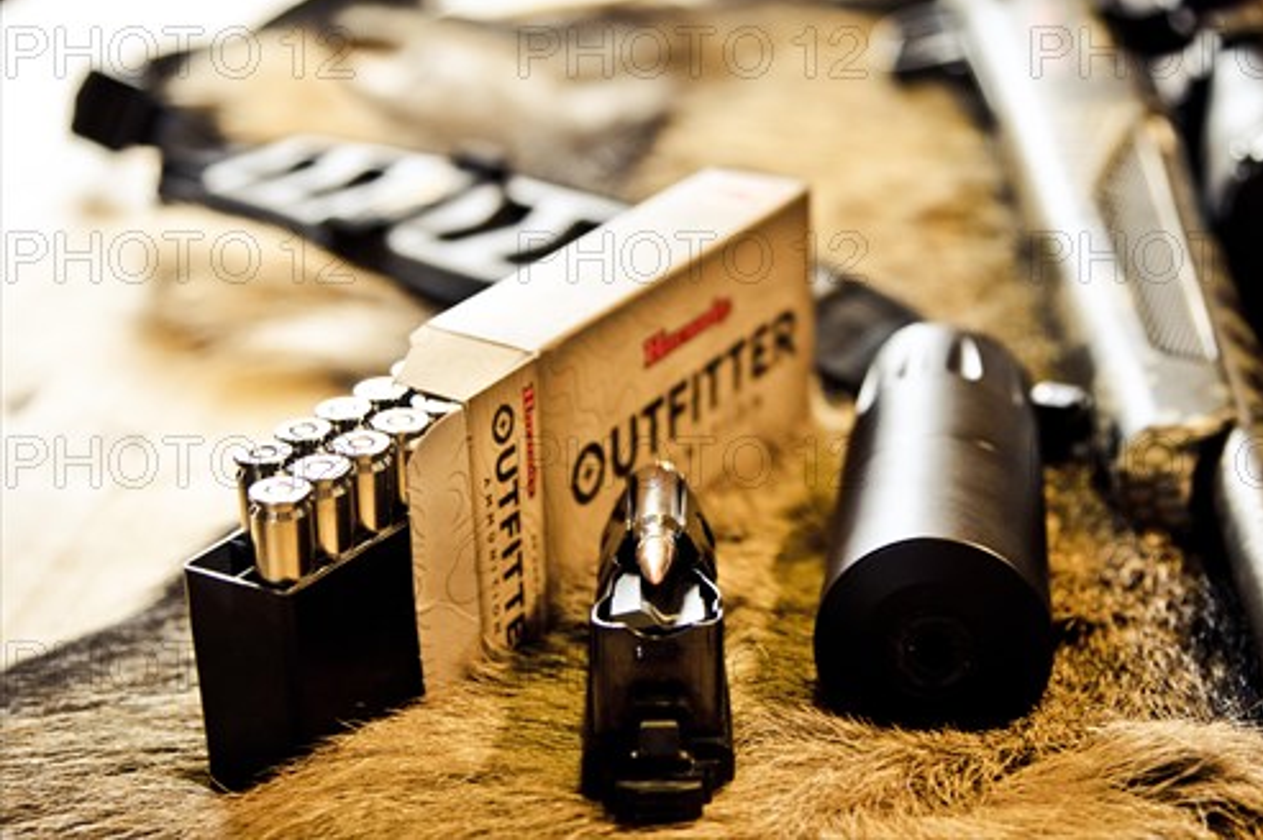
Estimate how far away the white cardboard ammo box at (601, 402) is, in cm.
75.2
